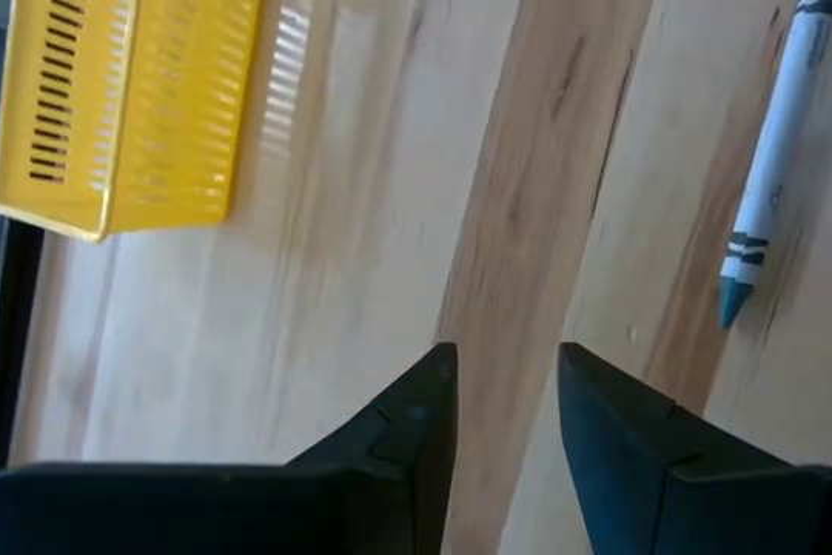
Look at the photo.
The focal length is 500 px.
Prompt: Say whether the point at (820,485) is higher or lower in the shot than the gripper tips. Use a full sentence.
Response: In the shot, the point at (820,485) appears lower than the gripper tips.

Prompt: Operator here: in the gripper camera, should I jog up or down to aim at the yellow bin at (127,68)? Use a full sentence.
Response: In the gripper's camera frame, the direction toward the yellow bin at (127,68) is up.

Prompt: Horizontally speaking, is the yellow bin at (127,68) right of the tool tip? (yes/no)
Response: no

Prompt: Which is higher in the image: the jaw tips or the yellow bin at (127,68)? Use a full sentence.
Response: In the image, the yellow bin at (127,68) appears higher than the jaw tips.

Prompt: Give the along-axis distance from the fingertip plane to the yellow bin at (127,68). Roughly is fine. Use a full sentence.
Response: Looking down the gripper's axis, the fingertips are behind the yellow bin at (127,68) by 4 inches.

